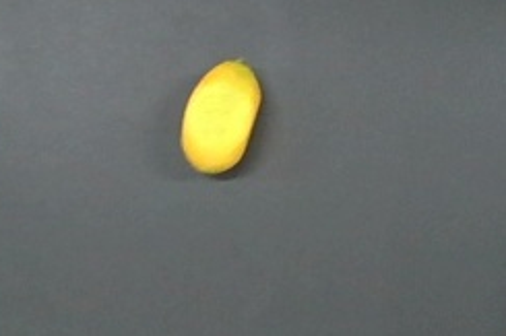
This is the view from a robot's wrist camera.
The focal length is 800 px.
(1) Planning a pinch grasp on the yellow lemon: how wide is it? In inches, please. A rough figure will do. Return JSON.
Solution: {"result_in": 2}
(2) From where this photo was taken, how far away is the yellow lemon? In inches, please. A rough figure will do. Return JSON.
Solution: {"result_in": 22}
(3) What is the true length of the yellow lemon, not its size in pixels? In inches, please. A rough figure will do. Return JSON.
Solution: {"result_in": 3}
